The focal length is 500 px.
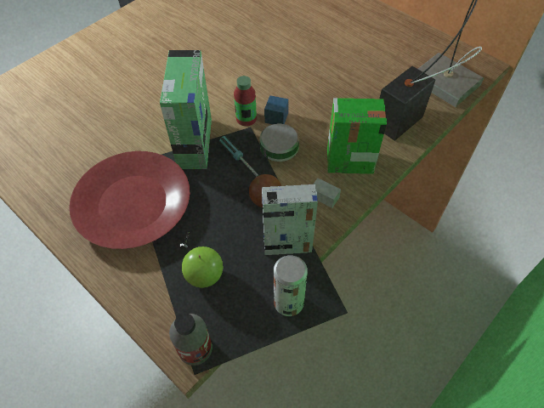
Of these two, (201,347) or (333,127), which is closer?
(201,347)

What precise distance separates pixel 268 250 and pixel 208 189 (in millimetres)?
200

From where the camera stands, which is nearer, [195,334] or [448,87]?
[195,334]

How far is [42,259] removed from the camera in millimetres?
1851

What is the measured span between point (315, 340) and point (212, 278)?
89.8 cm

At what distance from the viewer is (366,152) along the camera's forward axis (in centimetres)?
100.1

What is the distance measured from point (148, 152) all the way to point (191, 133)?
0.466ft

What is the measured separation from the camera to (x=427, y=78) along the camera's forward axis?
41.49 inches

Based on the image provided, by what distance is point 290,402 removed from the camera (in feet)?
5.121

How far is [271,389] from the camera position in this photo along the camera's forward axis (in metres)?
1.583

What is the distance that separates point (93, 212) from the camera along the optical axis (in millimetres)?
999

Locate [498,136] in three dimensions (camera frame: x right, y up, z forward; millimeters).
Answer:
(983, 293, 2171)

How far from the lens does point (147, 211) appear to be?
1.003m

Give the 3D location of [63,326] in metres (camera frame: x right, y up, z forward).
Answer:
(-0.711, -0.418, 1.705)

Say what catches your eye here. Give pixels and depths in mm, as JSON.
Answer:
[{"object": "block", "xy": [326, 193], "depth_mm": 994}, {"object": "box", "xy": [186, 109], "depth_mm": 919}, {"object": "bottle", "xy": [190, 338], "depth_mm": 759}, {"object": "plate", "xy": [129, 200], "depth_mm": 1018}]

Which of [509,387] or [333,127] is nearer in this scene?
[509,387]

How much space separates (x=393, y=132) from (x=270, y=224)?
40.4 cm

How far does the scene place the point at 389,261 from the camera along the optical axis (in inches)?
72.23
